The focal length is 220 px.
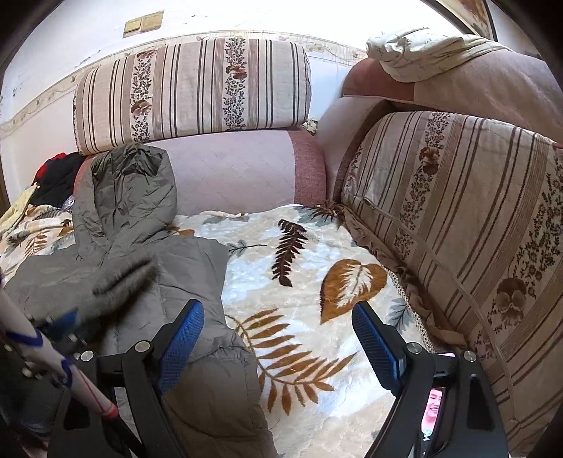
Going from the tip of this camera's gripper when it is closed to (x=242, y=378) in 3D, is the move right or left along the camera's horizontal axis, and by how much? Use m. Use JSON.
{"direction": "left", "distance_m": 0.037}

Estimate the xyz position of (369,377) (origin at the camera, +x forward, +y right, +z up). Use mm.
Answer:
(209, 111, -164)

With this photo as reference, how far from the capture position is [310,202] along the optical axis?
586mm

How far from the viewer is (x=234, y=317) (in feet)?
0.939

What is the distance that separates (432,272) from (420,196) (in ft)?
0.458

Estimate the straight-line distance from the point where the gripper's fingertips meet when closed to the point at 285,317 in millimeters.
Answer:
174

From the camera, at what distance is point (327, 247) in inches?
16.76

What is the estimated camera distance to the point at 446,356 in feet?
0.198

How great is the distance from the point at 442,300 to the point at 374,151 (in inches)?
14.48

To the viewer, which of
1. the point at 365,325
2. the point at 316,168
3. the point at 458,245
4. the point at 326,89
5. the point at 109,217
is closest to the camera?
the point at 365,325

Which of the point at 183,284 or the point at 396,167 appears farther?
the point at 396,167

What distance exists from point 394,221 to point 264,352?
1.141 ft

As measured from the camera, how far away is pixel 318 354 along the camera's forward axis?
0.244 meters

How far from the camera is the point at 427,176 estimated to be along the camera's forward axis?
12.15 inches

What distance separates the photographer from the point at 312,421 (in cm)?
16.7

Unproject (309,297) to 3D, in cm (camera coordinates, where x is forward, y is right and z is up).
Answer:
(32.0, 4.7, -8.2)

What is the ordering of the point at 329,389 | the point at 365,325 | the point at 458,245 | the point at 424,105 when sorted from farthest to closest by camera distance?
the point at 424,105
the point at 458,245
the point at 329,389
the point at 365,325

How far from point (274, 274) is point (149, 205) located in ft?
0.949

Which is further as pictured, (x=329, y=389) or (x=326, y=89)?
(x=326, y=89)

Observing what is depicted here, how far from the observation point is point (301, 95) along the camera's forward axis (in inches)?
21.01

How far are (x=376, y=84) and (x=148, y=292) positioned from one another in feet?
2.429

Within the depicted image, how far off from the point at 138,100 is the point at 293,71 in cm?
45.7

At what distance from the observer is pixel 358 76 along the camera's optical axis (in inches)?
21.49

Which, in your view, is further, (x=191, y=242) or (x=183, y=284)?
(x=191, y=242)

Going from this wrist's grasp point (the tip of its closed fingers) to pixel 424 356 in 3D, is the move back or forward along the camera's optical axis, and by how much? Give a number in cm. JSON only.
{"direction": "back", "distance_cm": 6.9}

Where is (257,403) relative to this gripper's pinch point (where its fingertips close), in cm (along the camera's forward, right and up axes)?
(3.1, -2.0, -11.3)

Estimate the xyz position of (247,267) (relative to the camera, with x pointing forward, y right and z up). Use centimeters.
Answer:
(36.7, -5.3, -4.2)
